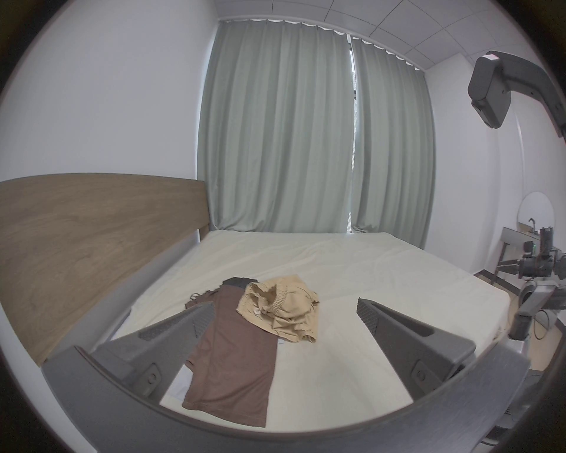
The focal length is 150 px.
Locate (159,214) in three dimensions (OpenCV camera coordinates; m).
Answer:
(-0.635, -0.062, 0.655)

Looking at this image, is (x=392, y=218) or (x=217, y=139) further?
(x=392, y=218)

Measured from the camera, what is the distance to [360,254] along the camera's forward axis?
3.340ft

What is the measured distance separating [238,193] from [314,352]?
1320 millimetres

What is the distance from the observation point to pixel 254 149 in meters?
1.288

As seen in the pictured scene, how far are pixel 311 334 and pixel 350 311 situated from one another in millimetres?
203

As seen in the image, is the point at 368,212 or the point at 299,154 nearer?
the point at 299,154

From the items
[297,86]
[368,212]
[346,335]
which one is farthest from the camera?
[368,212]

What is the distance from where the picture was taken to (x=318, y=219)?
5.064 ft

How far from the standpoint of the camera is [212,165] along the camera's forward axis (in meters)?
1.249

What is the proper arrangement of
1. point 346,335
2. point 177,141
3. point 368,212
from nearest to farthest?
1. point 346,335
2. point 177,141
3. point 368,212

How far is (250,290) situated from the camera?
20.81 inches

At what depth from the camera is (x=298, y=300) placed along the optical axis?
1.319ft

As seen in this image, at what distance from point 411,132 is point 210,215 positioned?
2.496 m

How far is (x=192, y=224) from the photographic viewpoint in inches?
40.39

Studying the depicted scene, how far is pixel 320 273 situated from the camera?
76.5cm

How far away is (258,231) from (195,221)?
0.597 metres

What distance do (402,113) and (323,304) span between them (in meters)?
2.249

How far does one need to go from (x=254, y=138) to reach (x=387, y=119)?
1.466 meters

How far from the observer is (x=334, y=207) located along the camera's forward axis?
5.034ft

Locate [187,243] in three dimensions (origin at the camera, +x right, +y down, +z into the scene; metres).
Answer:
(-0.713, 0.120, 1.022)

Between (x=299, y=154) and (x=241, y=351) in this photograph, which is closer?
(x=241, y=351)

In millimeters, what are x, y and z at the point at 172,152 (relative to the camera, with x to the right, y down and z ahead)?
(-741, -496, 824)
